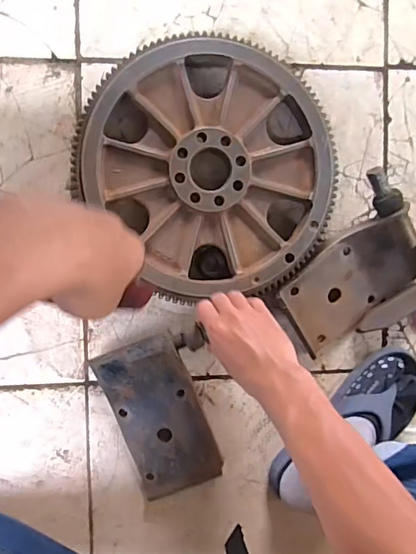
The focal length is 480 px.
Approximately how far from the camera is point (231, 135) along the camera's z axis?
584 millimetres

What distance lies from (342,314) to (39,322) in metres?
0.392

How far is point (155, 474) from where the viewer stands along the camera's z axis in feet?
1.970

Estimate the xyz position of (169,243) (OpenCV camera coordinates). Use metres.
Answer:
(-0.049, -0.040, 0.581)

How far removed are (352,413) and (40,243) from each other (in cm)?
49.9

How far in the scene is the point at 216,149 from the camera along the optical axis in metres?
0.579

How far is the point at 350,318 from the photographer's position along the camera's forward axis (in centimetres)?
65.2

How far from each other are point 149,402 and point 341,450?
0.940 feet

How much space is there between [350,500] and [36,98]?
0.545 metres

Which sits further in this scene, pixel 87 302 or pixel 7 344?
pixel 7 344

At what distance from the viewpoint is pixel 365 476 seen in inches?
13.34

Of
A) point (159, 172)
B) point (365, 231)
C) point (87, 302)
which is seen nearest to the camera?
point (87, 302)

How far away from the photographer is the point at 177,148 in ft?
1.868

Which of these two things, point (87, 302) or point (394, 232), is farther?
point (394, 232)

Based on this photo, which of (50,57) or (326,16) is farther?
(326,16)

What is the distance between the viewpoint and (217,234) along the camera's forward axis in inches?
23.26

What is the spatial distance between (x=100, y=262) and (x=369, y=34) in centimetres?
58.5

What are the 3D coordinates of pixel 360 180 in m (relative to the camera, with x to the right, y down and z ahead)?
(0.201, -0.127, 0.666)

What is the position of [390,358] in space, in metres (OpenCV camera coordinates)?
(0.233, 0.108, 0.643)

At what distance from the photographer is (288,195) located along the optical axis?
60.5 centimetres

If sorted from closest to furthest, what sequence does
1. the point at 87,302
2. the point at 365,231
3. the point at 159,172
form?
the point at 87,302, the point at 159,172, the point at 365,231

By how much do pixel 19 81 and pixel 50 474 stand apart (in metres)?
0.495

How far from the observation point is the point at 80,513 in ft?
1.959
